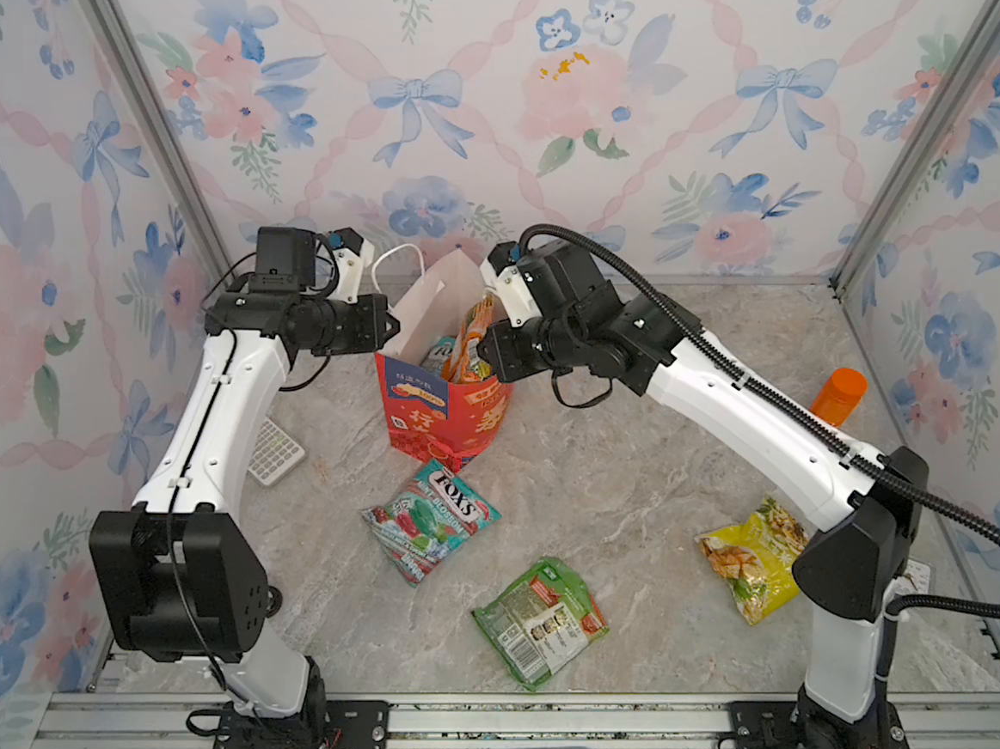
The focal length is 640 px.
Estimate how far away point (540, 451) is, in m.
1.004
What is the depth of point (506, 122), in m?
1.026
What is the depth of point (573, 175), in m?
1.094
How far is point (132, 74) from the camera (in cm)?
91.3
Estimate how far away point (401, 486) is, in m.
0.959
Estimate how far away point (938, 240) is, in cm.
103.3
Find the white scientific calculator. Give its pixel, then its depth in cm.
(275, 451), 98.2 cm
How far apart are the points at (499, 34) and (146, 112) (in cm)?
53.6
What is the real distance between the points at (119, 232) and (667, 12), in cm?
84.0
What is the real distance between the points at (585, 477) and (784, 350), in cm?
44.9
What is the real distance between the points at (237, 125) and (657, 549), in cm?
90.6
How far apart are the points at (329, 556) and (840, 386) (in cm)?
78.2
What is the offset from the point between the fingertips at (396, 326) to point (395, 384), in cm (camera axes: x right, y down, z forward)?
0.0, 7.5, -1.2
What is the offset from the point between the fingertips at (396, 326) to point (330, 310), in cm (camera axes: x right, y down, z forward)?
-5.2, -1.4, -13.2
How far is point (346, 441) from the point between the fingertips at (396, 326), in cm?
26.7
